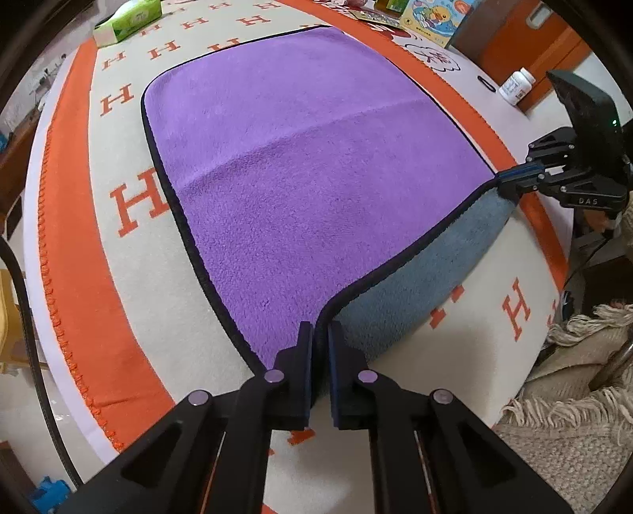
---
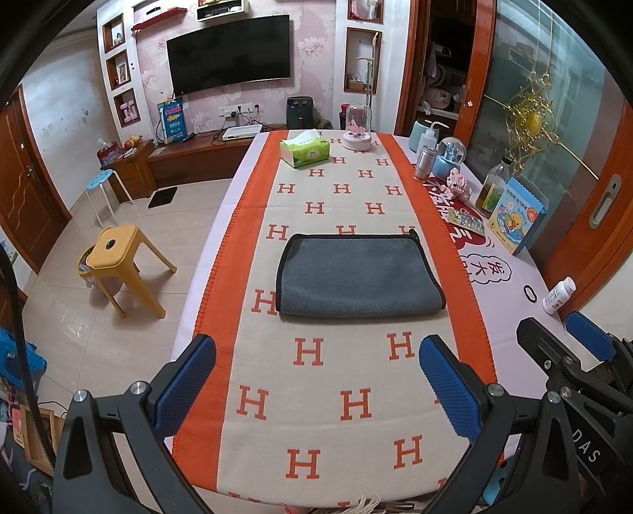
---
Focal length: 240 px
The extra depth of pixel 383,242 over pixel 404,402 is 7.4 in.
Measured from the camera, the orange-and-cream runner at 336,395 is 12.5 in away.
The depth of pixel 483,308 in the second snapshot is 16.0 in.
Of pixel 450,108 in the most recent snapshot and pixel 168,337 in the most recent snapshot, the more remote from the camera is pixel 450,108 in the most recent snapshot.
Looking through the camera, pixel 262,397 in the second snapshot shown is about 12.3 in away.
